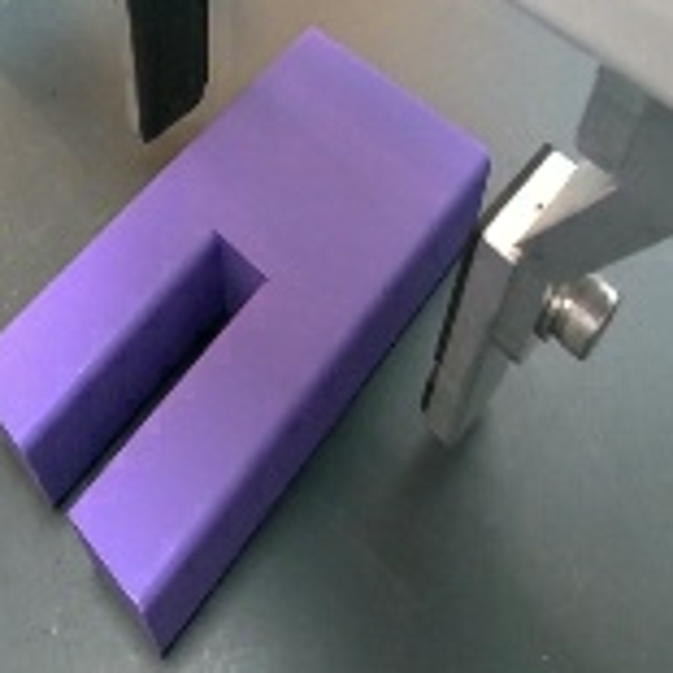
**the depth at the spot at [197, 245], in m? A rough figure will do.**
It's 0.14 metres away.

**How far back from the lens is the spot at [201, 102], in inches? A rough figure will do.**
It's about 7 inches away.

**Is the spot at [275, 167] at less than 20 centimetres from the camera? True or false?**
true

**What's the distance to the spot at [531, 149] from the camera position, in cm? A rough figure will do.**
Approximately 18 centimetres.

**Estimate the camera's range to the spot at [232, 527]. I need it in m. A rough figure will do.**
The camera is 0.12 metres from the spot at [232, 527].

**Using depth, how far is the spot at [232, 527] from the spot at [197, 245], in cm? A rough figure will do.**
Just about 4 centimetres.

